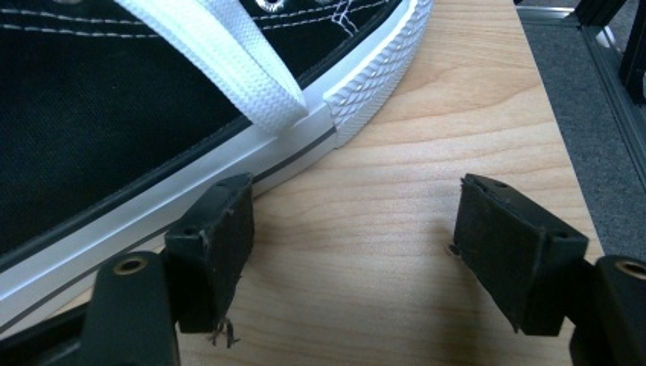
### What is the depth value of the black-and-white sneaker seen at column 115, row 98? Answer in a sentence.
Looking through the camera, the black-and-white sneaker seen at column 115, row 98 is about 8 centimetres away.

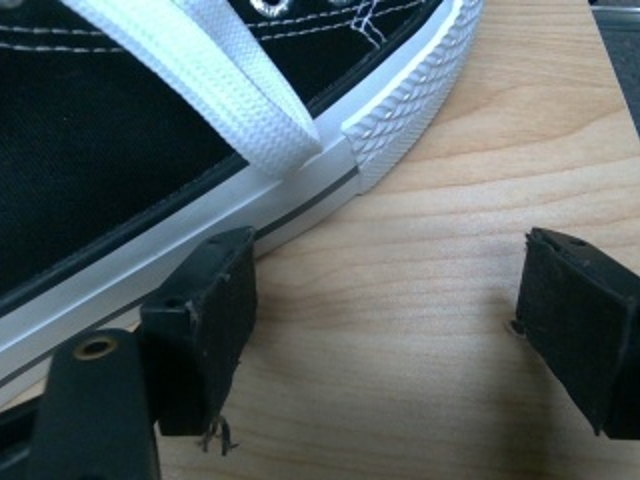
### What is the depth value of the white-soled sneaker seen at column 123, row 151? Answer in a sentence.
Looking through the camera, the white-soled sneaker seen at column 123, row 151 is about 8 centimetres away.

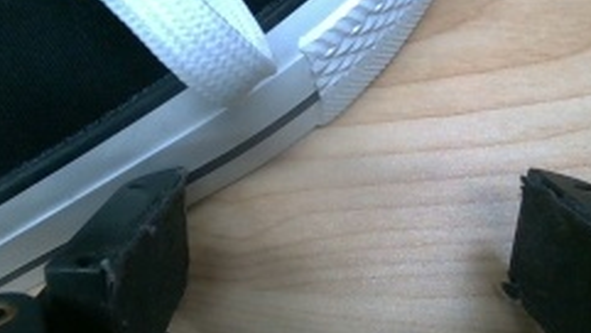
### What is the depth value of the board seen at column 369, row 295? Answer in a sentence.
Looking through the camera, the board seen at column 369, row 295 is about 10 centimetres away.

